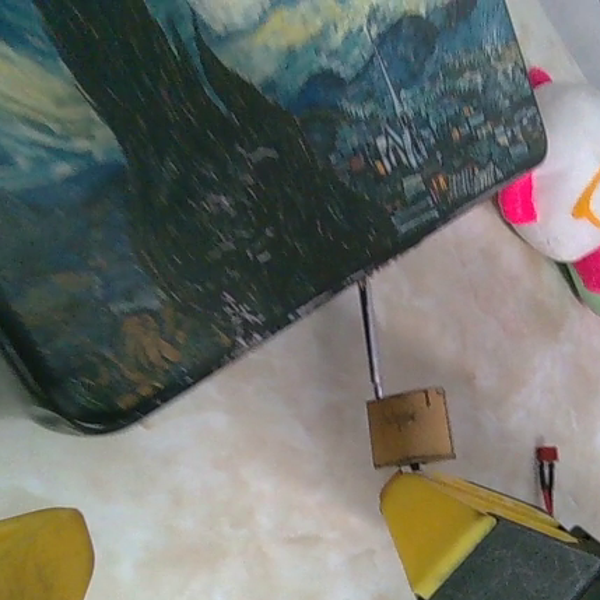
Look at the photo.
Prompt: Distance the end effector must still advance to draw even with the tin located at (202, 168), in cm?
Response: About 6.6 centimetres

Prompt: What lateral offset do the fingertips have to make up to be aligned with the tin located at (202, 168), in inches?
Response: 1.5 inches to the left

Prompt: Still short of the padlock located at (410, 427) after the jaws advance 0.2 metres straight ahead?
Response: No

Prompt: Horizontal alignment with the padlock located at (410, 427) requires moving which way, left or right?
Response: Right

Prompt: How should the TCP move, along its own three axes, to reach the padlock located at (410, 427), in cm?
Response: 1.7 centimetres to the right, 4.5 centimetres down, 9.8 centimetres forward

